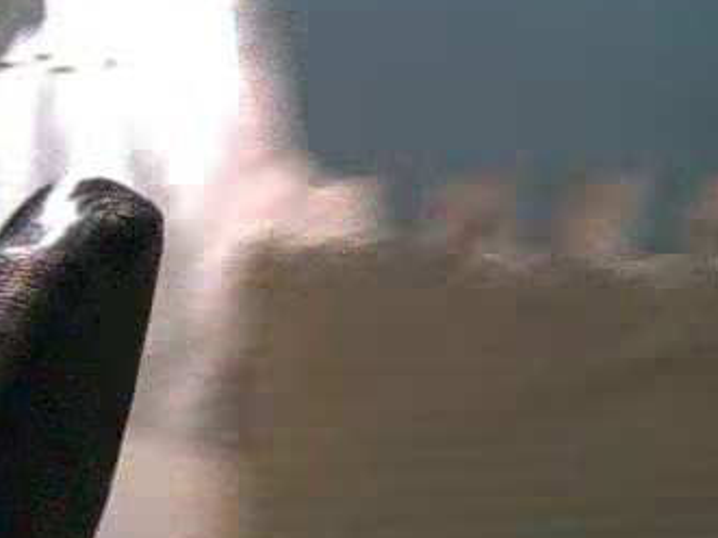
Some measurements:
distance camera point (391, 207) ~22.5 in
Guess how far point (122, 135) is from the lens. ~47.8 in
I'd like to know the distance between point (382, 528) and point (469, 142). ~9.1 in
